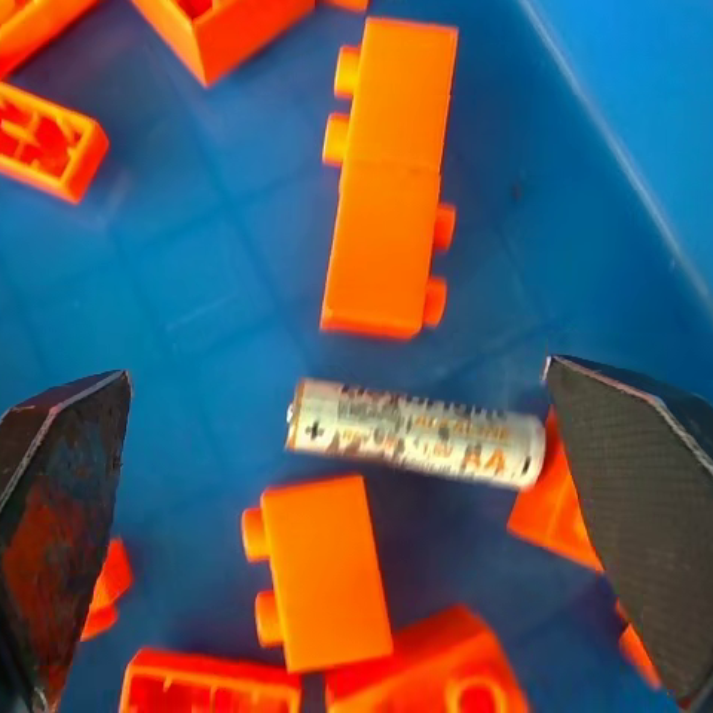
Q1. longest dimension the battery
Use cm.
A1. 5

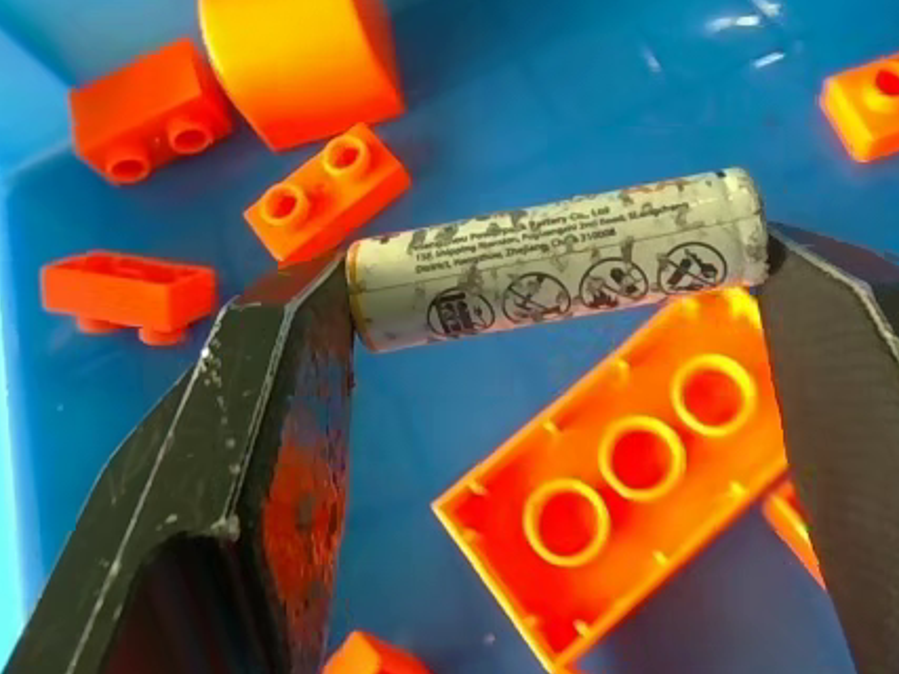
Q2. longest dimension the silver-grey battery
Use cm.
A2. 5

